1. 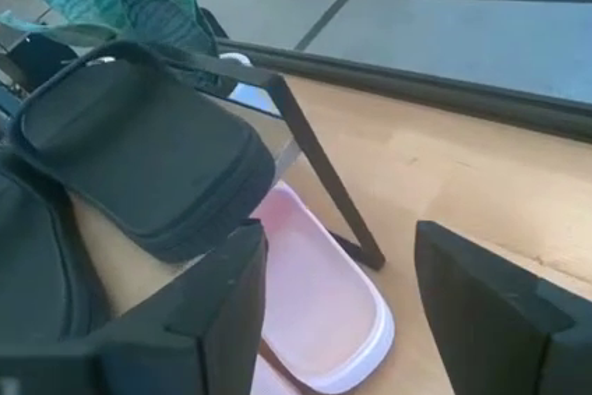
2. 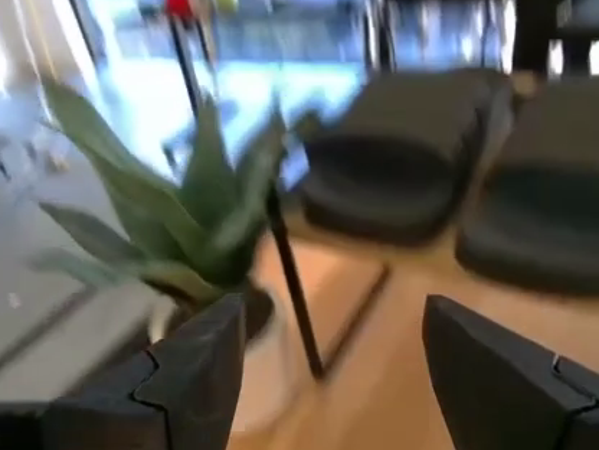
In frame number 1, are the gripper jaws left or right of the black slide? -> right
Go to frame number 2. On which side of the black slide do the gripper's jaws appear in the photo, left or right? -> left
